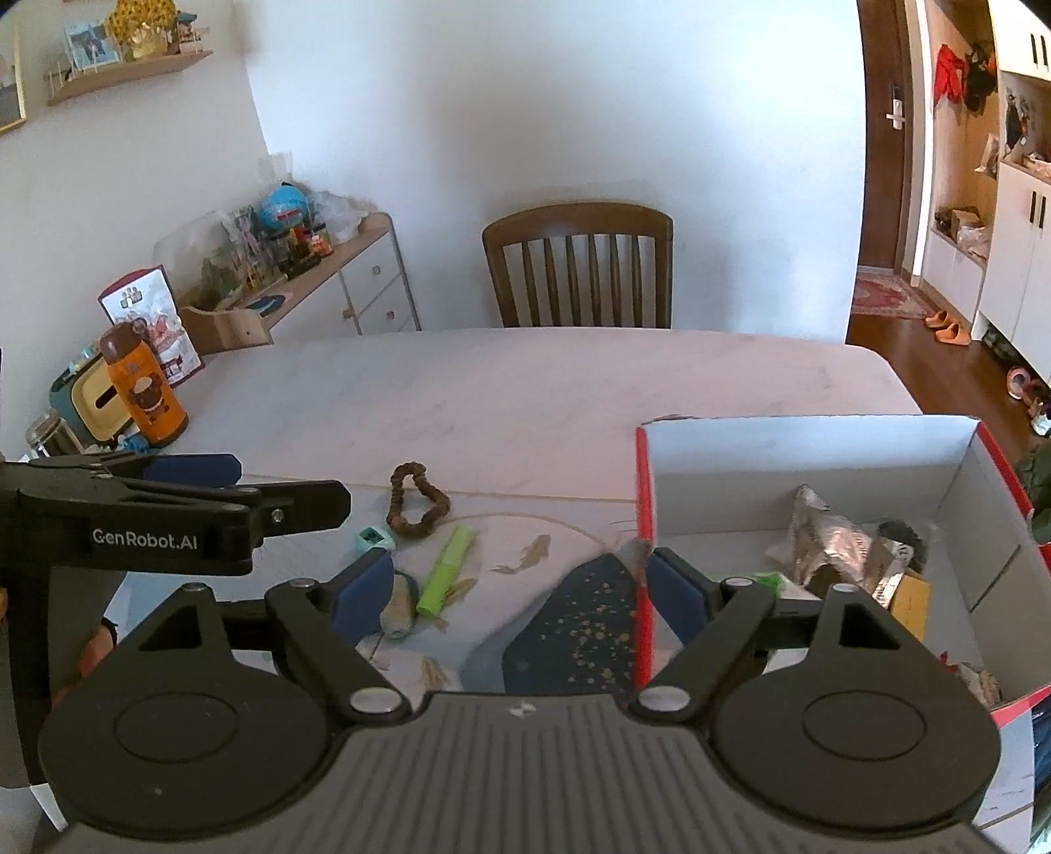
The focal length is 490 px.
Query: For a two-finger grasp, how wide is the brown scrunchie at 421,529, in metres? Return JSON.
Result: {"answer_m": 0.053}
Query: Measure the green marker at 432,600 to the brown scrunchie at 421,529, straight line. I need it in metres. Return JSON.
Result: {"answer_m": 0.078}
